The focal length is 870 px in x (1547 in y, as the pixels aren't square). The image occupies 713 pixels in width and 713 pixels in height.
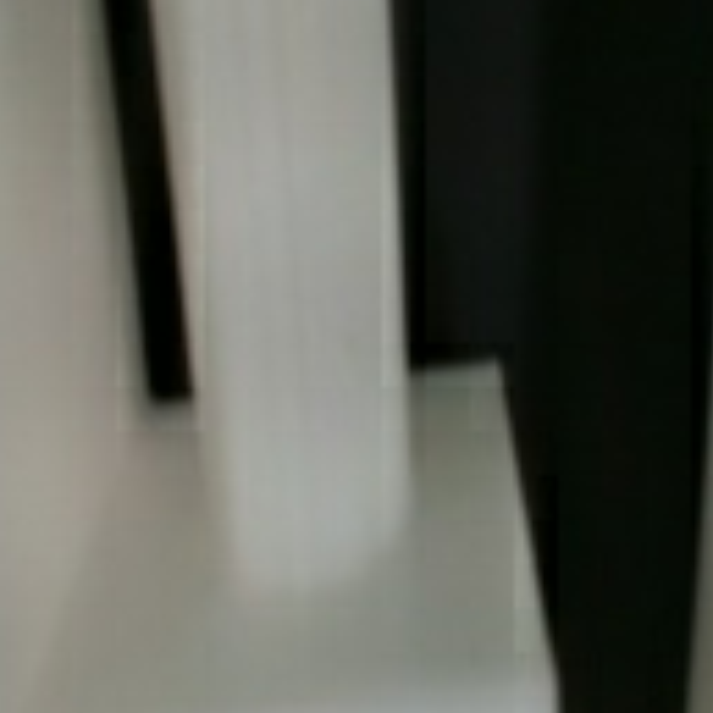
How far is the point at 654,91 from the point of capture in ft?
0.259

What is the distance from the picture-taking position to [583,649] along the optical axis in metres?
0.089

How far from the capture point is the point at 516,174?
8.0cm

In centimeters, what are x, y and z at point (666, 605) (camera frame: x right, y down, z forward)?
(3.2, 1.5, 8.8)

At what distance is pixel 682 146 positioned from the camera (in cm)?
8.0

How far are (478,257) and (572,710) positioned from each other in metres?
0.030

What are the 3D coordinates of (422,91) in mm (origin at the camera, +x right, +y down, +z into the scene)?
(6, -13, 79)

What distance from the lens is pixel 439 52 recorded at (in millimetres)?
78

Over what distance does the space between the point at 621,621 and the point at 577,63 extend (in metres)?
0.033

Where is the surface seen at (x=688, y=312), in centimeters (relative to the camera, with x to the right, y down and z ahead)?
(3.2, -0.2, 8.3)

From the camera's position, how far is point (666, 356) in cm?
8.4

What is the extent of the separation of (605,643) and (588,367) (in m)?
0.018

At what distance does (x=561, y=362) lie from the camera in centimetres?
8.4

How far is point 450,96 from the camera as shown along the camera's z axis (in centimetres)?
7.9

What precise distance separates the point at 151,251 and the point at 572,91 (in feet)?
0.129

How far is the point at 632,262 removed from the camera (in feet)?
0.269

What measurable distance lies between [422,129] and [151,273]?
0.085 feet
